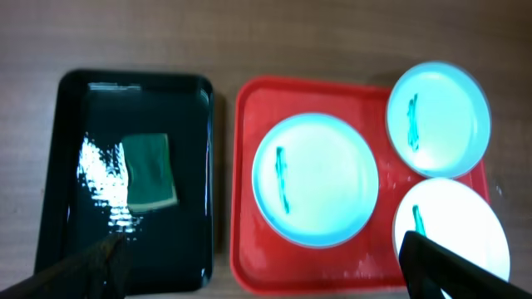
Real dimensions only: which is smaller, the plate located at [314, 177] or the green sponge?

green sponge

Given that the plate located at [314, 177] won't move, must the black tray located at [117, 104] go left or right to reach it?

right

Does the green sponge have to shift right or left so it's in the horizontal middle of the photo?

right

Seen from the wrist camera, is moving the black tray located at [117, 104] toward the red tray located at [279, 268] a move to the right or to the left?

right

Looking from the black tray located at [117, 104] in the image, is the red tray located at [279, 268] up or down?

down

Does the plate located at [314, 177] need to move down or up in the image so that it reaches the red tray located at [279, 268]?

down

